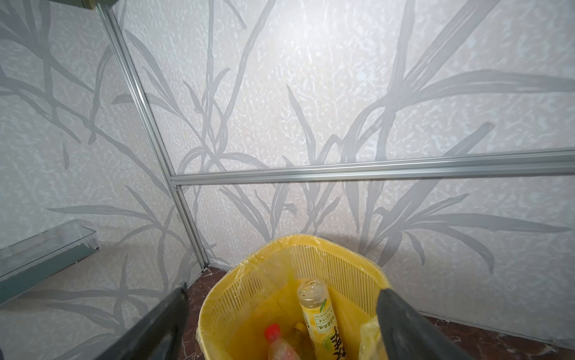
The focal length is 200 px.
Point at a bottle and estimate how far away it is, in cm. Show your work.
Location: (314, 299)
Edge pixels: (306, 325), (334, 317)
Apparent span = √((334 - 306)² + (325 - 317)²) = 29 px
Physical span ≈ 6.0 cm
Distance = focal length × physical span / apparent span = 200 × 6.0 / 29 = 41.4 cm
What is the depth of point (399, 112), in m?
0.414
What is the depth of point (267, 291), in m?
0.417
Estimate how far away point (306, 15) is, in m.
0.423
